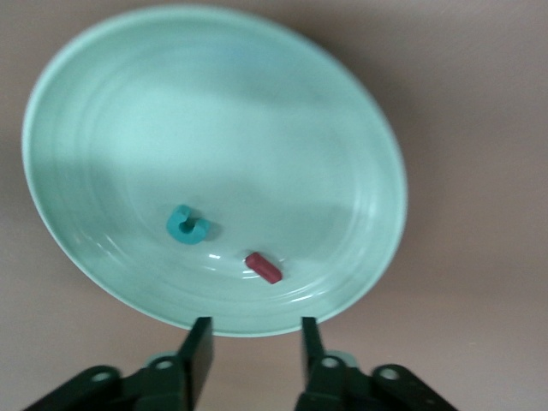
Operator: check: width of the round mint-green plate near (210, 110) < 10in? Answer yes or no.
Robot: yes
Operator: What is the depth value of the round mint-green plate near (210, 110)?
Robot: approximately 166mm
